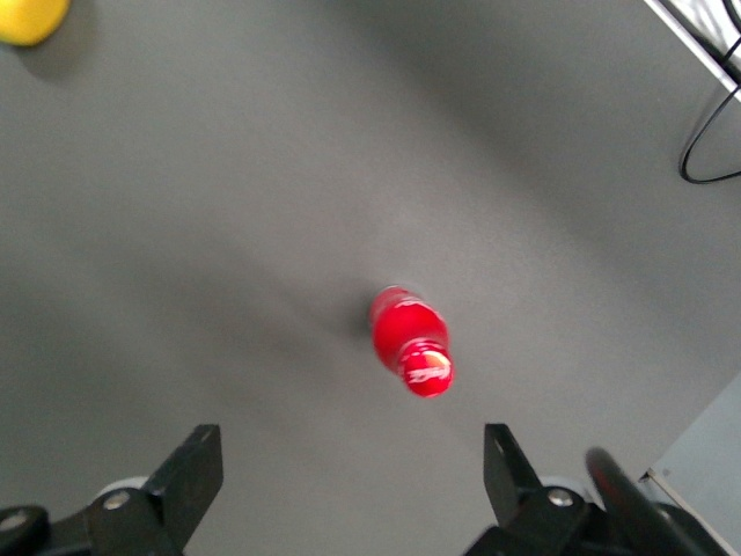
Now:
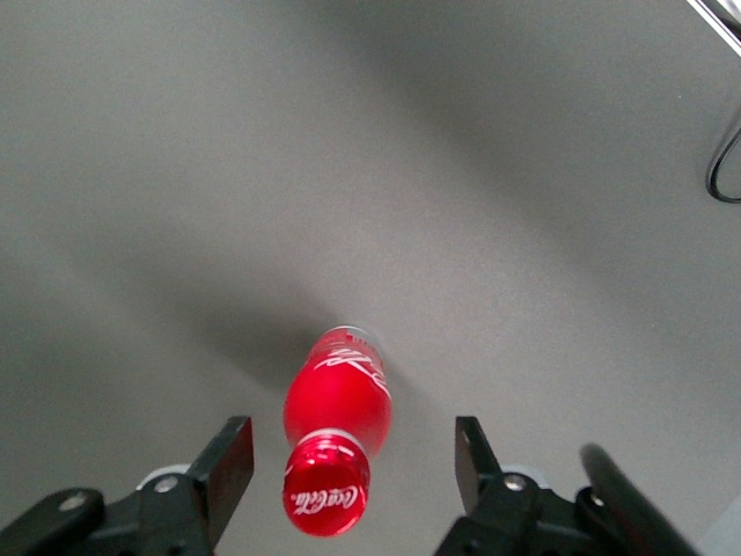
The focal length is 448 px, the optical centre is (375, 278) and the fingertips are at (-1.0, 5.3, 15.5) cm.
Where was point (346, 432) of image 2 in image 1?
[430, 338]
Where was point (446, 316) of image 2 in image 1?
[475, 276]
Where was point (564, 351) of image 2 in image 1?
[567, 302]
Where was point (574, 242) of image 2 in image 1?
[575, 217]
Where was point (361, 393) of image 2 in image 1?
[430, 318]
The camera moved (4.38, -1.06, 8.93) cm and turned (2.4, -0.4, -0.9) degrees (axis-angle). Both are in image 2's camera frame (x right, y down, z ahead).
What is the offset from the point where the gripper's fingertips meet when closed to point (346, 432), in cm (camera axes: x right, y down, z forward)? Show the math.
In image 1: (430, 338)
Lens distortion: small
Without the rotation = (430, 338) rotated by (-2.4, 0.4, 0.9) degrees = (432, 358)
Disparity in x = 432 - 346 = 86 px
Pixels from centre = 432 - 375 = 57 px
Depth = (focal length * move right - pixels from centre * move ahead) / disparity = (448 * 4.38 - 57 * 8.93) / 86 = (1962.24 - 509.01) / 86 = 1453.23 / 86 = 16.9 cm
Right of the camera = (x - centre x) * depth / focal length = (346 - 375) * 16.9 / 448 = -1.1 cm
Down from the camera = (y - centre y) * depth / focal length = (432 - 278) * 16.9 / 448 = 5.8 cm
Offset = (right, down, depth) - fingertips = (-1.1, 5.8, 16.9) - (-1.0, 5.3, 15.5) = (-0.1, 0.5, 1.4) cm
Between the fingers? maybe
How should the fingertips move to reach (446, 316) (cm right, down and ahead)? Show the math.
In image 1: (475, 276)
Lens distortion: small
Without the rotation = (475, 276) rotated by (-2.4, 0.4, 0.9) degrees = (478, 296)
Disparity in x = 478 - 446 = 32 px
Pixels from centre = 478 - 375 = 103 px
Depth = (focal length * move right - pixels from centre * move ahead) / disparity = (448 * 4.38 - 103 * 8.93) / 32 = (1962.24 - 919.79) / 32 = 1042.45 / 32 = 32.6 cm
Right of the camera = (x - centre x) * depth / focal length = (446 - 375) * 32.6 / 448 = 5.2 cm
Down from the camera = (y - centre y) * depth / focal length = (316 - 278) * 32.6 / 448 = 2.8 cm
Offset = (right, down, depth) - fingertips = (5.2, 2.8, 32.6) - (-1.0, 5.3, 15.5) = (6.2, -2.5, 17.1) cm
Between the fingers? no
